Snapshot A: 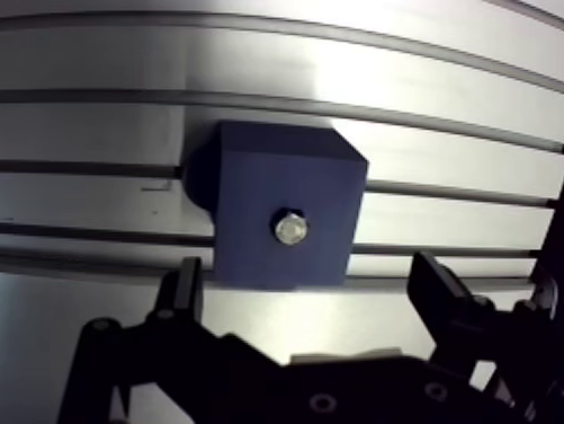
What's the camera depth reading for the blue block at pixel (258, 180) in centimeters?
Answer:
21.2 cm
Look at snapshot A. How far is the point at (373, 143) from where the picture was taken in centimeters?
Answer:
28.6 cm
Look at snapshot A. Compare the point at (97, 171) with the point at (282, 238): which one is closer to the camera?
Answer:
The point at (282, 238)
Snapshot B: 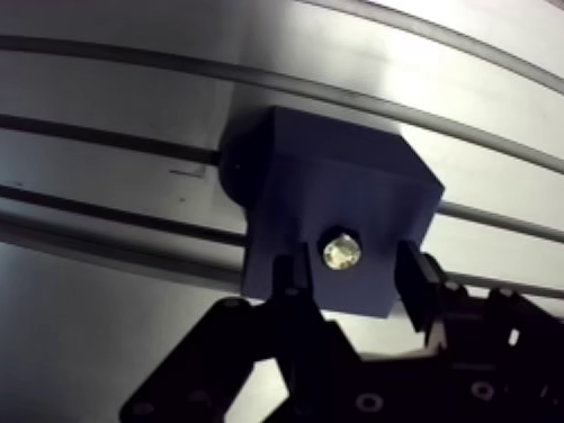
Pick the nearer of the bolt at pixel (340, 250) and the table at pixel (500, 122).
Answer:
The bolt
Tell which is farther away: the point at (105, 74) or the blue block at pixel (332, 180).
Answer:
The point at (105, 74)
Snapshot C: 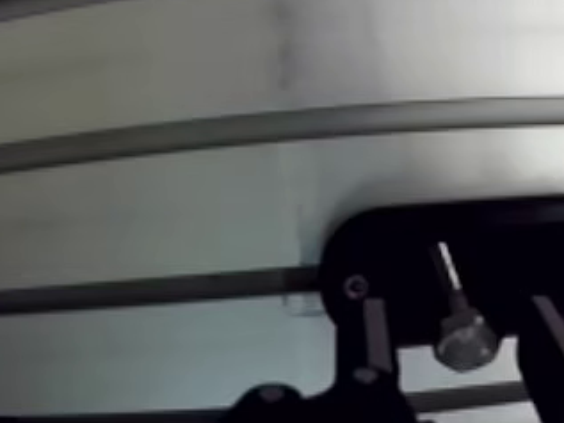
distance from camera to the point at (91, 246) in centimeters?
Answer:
22.0 cm
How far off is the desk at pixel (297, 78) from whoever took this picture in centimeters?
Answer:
20.5 cm
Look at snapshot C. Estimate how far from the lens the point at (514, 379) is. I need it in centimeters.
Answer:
23.2 cm
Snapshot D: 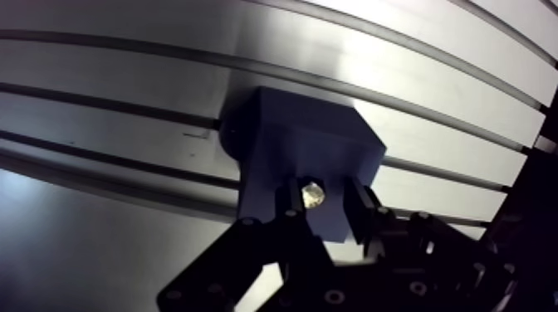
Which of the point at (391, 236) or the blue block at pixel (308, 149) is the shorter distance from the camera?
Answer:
The point at (391, 236)
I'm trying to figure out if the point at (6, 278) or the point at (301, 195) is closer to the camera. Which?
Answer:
The point at (301, 195)
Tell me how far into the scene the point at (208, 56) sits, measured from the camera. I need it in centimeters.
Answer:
22.1 cm
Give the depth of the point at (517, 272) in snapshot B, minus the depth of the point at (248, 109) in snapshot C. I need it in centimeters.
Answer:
7.7 cm
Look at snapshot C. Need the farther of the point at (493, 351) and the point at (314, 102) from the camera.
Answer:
The point at (314, 102)
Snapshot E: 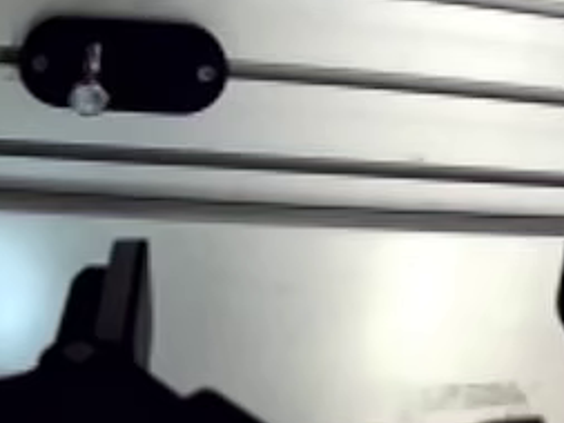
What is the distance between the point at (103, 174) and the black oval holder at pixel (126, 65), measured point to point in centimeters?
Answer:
6.6 cm
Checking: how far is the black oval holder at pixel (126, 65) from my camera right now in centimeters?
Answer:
41.1 cm
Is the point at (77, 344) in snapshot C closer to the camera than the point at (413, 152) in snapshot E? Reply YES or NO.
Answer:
YES
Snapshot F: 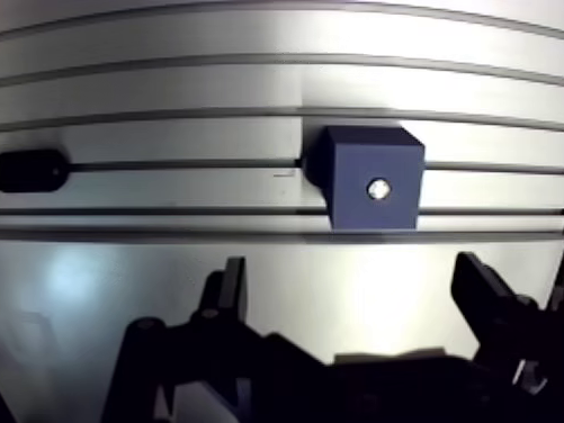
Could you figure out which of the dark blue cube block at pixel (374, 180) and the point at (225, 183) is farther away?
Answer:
The point at (225, 183)
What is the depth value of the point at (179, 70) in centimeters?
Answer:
36.2 cm
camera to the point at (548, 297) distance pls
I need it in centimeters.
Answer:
45.8 cm
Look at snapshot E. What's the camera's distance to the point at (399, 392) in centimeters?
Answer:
52.4 cm
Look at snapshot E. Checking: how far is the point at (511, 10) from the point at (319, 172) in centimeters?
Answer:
13.8 cm
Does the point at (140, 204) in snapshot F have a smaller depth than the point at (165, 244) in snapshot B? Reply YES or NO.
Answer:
NO
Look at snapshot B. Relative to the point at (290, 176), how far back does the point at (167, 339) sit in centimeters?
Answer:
12.1 cm
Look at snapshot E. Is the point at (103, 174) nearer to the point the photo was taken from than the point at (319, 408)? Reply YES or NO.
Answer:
YES
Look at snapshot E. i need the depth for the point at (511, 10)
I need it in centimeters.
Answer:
44.2 cm
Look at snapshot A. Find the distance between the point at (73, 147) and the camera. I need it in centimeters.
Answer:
25.8 cm
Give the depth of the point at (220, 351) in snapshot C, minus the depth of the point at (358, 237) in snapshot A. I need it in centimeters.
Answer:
-8.7 cm
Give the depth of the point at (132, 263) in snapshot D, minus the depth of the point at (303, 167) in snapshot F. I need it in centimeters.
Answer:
-10.3 cm
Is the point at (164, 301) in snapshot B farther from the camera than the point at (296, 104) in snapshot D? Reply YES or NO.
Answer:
YES
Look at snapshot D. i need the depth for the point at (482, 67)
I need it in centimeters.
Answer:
21.9 cm
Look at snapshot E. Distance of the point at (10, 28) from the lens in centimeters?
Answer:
40.4 cm
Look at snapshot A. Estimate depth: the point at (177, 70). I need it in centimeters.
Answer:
24.9 cm
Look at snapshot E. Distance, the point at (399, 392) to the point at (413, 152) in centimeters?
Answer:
15.6 cm
